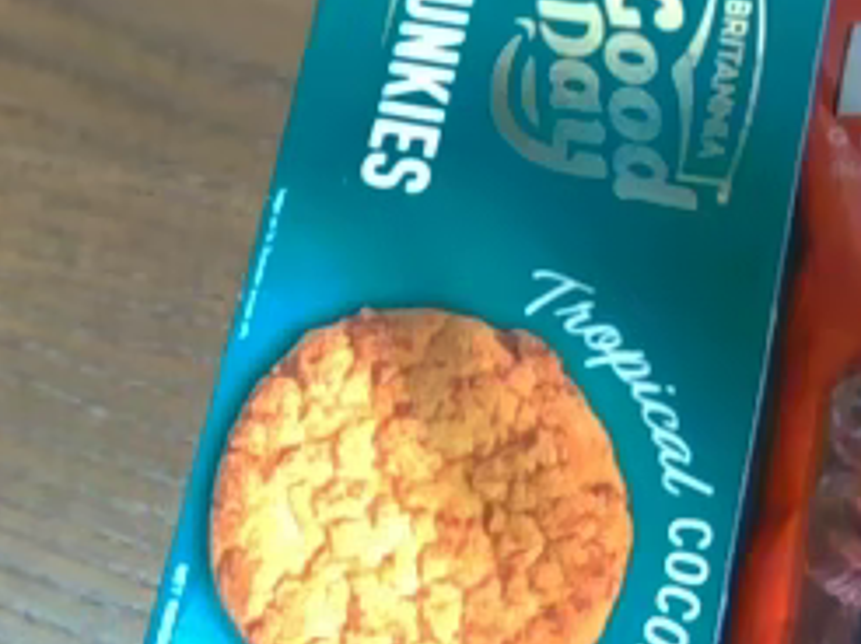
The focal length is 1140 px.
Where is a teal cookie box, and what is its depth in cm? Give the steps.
Pixel: (540, 145)
Edge pixels: (239, 309), (762, 405)
Size in pixels = sqrt((762 - 239)^2 + (405 - 309)^2) = 532 px
Actual size ≈ 7.7 cm
Distance = focal length * actual size / size in pixels = 1140 * 7.7 / 532 = 16.5 cm
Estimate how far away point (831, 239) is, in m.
0.181
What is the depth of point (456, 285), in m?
0.171
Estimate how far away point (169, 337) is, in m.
0.225
